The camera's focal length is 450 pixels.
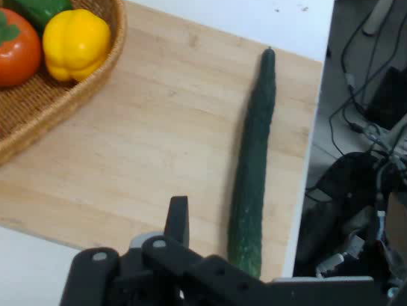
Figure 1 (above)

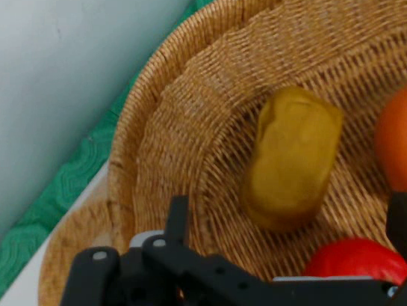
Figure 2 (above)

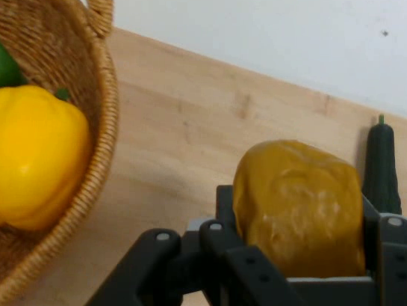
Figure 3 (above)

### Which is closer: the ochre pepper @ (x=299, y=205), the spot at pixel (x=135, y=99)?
Of the spot at pixel (x=135, y=99) and the ochre pepper @ (x=299, y=205), the one nearer the lens is the ochre pepper @ (x=299, y=205).

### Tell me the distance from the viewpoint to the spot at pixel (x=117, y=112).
Relative to the camera, the spot at pixel (x=117, y=112) sits at a depth of 0.274 m.

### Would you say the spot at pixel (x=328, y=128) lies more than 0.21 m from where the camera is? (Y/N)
Y

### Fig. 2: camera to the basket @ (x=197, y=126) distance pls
The camera is separated from the basket @ (x=197, y=126) by 0.318 m.

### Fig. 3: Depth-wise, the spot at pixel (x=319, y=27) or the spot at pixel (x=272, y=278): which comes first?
Comparing the spot at pixel (x=319, y=27) and the spot at pixel (x=272, y=278), the smaller distance from the camera belongs to the spot at pixel (x=272, y=278).

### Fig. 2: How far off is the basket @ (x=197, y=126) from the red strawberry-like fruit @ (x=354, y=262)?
The 3D distance between the red strawberry-like fruit @ (x=354, y=262) and the basket @ (x=197, y=126) comes to 0.140 m.

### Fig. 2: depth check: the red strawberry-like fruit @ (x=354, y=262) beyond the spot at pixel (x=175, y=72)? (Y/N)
N

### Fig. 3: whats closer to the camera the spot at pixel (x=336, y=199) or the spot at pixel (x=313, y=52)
Of the spot at pixel (x=336, y=199) and the spot at pixel (x=313, y=52), the camera is closer to the spot at pixel (x=336, y=199).

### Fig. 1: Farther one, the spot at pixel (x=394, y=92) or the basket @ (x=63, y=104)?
Checking the spot at pixel (x=394, y=92) against the basket @ (x=63, y=104), the farther from the camera turns out to be the spot at pixel (x=394, y=92).

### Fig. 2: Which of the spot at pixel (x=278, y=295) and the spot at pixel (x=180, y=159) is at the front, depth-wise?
Out of the spot at pixel (x=278, y=295) and the spot at pixel (x=180, y=159), closest to the camera is the spot at pixel (x=278, y=295).

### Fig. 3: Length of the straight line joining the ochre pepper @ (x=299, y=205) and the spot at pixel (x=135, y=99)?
Taking depth into account, the ochre pepper @ (x=299, y=205) and the spot at pixel (x=135, y=99) are 0.228 m apart.

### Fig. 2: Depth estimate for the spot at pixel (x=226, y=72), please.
The image puts the spot at pixel (x=226, y=72) at a depth of 0.315 m.

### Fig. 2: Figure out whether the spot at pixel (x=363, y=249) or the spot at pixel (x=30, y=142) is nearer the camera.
Of the two, the spot at pixel (x=30, y=142) and the spot at pixel (x=363, y=249), the one nearest the camera is the spot at pixel (x=363, y=249).

